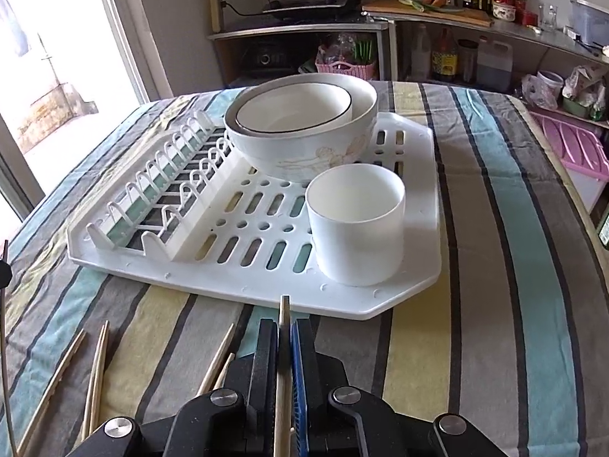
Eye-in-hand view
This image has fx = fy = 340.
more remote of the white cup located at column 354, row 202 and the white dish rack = the white dish rack
